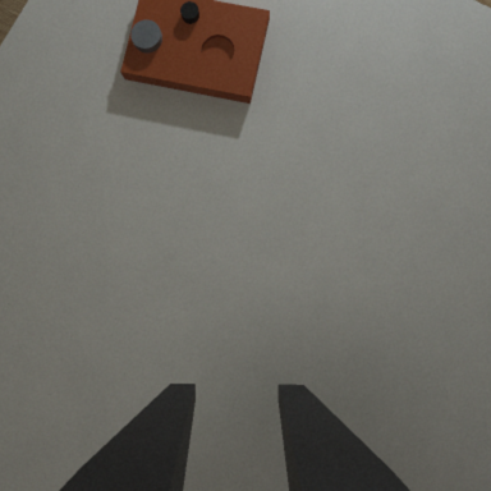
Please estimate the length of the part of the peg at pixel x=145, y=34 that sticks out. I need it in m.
About 0.010 meters.
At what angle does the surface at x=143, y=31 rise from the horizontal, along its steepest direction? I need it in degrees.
About 0°.
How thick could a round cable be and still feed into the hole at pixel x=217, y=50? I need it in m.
About 0.039 meters.
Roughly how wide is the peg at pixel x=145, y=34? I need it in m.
About 0.034 meters.
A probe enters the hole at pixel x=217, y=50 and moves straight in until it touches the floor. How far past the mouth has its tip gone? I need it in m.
About 0.006 meters.
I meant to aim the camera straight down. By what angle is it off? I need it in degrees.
About 5°.
